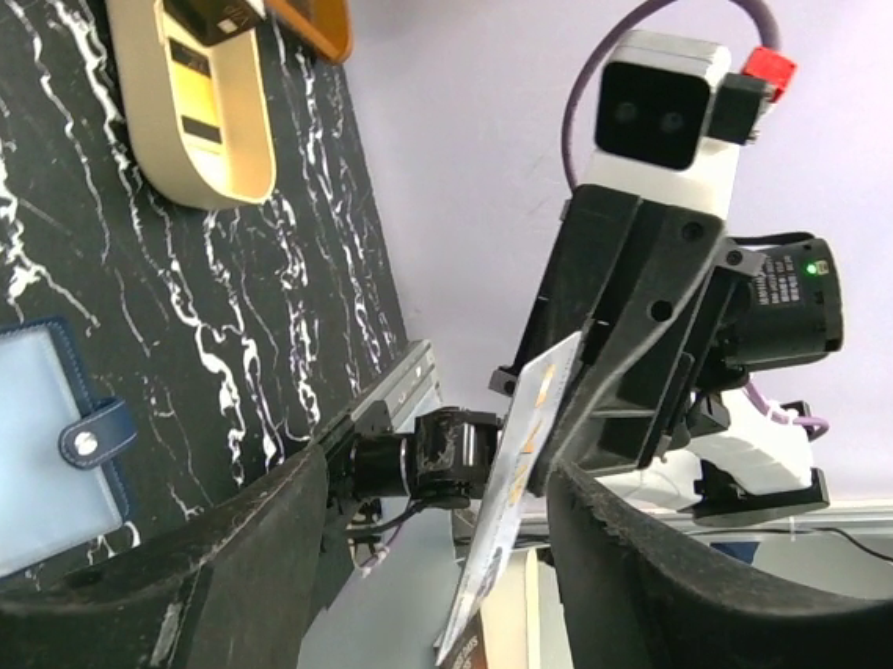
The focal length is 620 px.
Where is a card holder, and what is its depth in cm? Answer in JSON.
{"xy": [38, 487], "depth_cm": 26.1}
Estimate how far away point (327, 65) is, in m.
0.659
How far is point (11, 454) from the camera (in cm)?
25.4
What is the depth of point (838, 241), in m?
0.669
